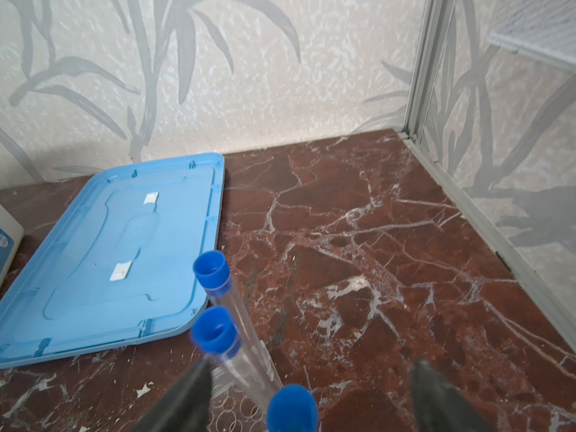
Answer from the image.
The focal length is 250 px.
If the photo were a map with north at the top, would the blue cap at <224, 342> be south of the blue lid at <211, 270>? yes
If you pan a magnifier upward starting at the photo's bottom edge, which of the blue lid or the blue cap at <224, 342> does it pass over first? the blue cap
